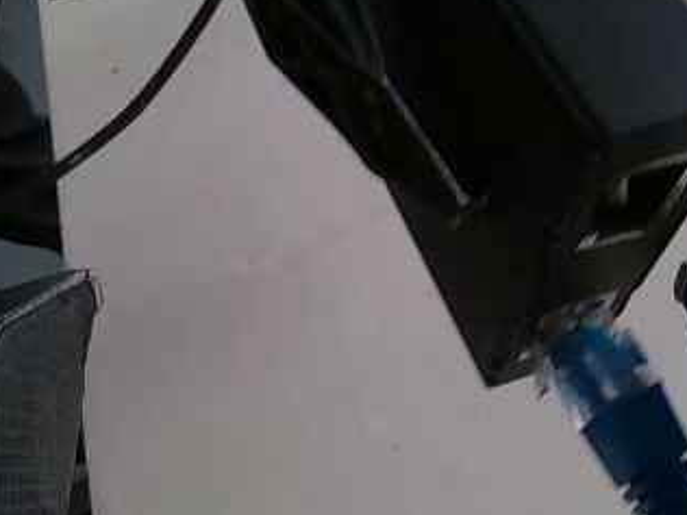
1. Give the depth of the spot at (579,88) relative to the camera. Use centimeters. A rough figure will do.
The camera is 8 centimeters from the spot at (579,88).
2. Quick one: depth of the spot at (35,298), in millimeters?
I'd say 86 millimeters.
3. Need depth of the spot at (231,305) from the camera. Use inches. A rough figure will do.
The camera is 12 inches from the spot at (231,305).
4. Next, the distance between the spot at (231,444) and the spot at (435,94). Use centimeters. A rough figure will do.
Looks like 19 centimeters.
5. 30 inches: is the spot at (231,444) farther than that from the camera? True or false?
false
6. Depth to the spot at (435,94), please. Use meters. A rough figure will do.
About 0.10 meters from the camera.
